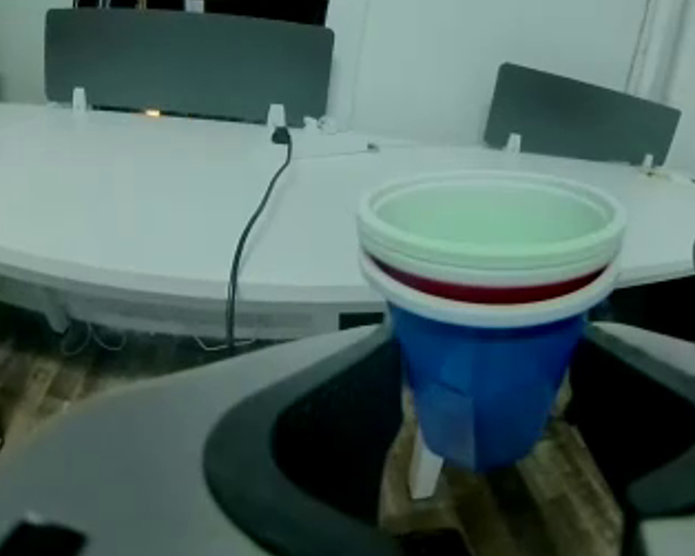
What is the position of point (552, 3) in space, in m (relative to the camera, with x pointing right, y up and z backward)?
(0.540, 0.784, -0.615)

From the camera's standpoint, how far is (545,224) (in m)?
0.086

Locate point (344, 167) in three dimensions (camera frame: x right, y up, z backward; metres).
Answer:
(-0.014, 0.203, -0.626)

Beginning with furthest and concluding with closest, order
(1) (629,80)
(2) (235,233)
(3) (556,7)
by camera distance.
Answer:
(1) (629,80) → (3) (556,7) → (2) (235,233)

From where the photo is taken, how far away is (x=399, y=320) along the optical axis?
0.287 ft

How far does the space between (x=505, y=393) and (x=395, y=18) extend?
35.88 inches

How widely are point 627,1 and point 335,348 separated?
1.333m

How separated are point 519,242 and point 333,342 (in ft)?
0.195

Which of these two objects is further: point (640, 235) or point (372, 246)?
point (640, 235)

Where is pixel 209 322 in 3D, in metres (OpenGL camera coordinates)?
(-0.480, -0.164, -1.270)

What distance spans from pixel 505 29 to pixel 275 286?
89.8cm

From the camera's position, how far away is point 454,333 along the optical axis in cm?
7.3

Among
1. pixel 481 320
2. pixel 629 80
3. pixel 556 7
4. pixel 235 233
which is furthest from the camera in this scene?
pixel 629 80

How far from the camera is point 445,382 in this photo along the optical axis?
0.086 meters

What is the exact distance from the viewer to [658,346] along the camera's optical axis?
61mm

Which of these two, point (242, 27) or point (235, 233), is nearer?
point (235, 233)

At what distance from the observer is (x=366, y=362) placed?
8.4cm

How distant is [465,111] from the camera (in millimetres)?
836

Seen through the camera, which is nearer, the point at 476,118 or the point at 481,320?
the point at 481,320

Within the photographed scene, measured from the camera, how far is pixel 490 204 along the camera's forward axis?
92 millimetres

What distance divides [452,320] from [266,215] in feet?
1.381

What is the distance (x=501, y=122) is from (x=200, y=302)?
798mm

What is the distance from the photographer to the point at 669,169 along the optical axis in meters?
0.829
